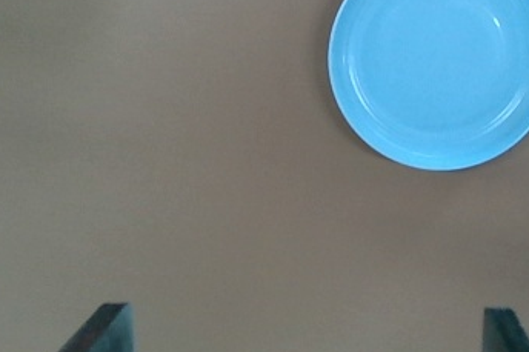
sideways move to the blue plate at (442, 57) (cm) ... 9.4 right
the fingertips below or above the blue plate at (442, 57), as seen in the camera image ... below
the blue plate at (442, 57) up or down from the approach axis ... up
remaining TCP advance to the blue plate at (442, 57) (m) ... 0.378
